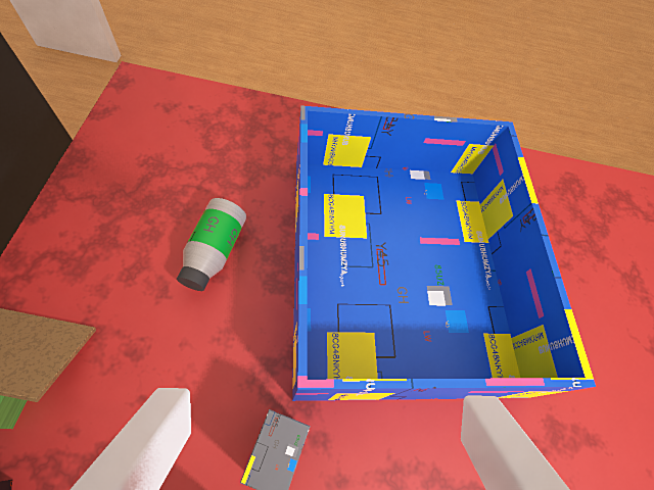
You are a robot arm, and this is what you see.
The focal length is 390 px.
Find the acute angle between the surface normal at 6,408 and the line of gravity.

roughly 90 deg

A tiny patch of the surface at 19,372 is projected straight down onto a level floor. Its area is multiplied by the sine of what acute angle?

roughly 60 deg

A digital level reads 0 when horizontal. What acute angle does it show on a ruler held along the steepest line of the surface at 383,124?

roughly 90 deg

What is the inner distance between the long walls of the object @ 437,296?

roughly 235 mm

